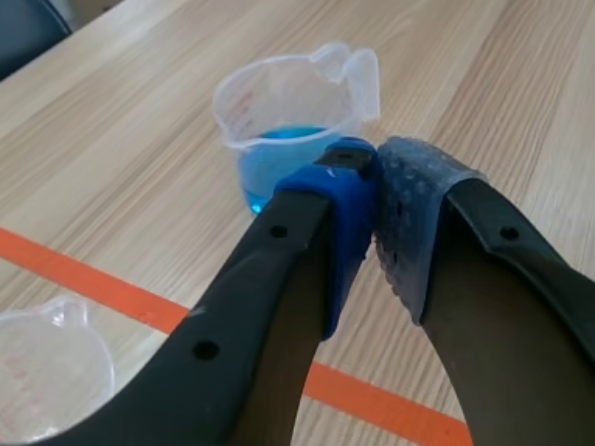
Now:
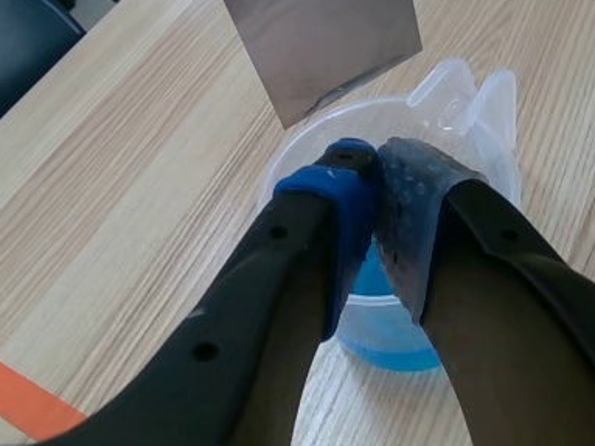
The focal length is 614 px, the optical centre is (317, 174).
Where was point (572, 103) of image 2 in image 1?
[421, 99]
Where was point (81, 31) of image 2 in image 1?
[68, 31]
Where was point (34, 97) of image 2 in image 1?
[29, 71]
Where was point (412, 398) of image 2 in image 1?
hidden
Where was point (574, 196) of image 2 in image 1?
hidden
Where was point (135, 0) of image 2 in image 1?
[115, 15]
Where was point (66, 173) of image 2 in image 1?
[54, 119]
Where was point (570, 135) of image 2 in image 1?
[417, 116]
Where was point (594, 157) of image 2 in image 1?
[429, 129]
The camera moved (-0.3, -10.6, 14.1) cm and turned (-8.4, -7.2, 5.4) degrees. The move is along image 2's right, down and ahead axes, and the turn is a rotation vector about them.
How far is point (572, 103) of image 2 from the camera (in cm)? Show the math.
Same point in image 1: (421, 99)
Lens distortion: small
Without the rotation = (421, 99) rotated by (8.4, 7.2, -5.4) degrees = (495, -12)
Shift in y = -12 - 103 = -115 px
Pixels from centre = -12 - 174 = -186 px
Depth = (focal length * move down - pixels from centre * move ahead) / shift = (614 * (-10.6) - (-186) * 14.1) / (-115) = (-6508.4 - (-2622.6)) / (-115) = -3885.8 / (-115) = 33.8 cm
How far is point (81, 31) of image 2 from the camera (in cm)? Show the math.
Same point in image 1: (68, 31)
Lens distortion: small
Without the rotation = (68, 31) rotated by (8.4, 7.2, -5.4) degrees = (129, -38)
Shift in y = -38 - 31 = -69 px
Pixels from centre = -38 - 174 = -212 px
Depth = (focal length * move down - pixels from centre * move ahead) / shift = (614 * (-10.6) - (-212) * 14.1) / (-69) = (-6508.4 - (-2989.2)) / (-69) = -3519.2 / (-69) = 51.0 cm
